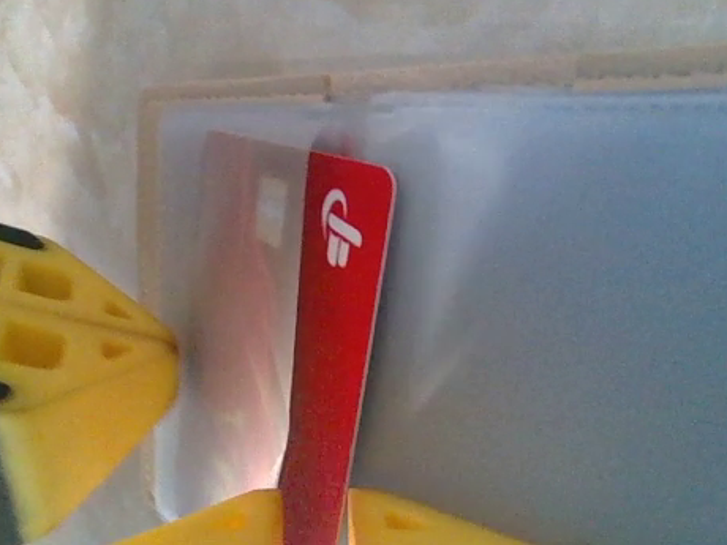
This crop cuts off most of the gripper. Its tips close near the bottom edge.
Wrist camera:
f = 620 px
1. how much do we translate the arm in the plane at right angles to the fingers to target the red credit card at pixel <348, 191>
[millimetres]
5 millimeters right and 43 millimeters up, roughly.
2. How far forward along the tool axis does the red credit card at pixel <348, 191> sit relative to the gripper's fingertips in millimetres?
Still 26 millimeters.
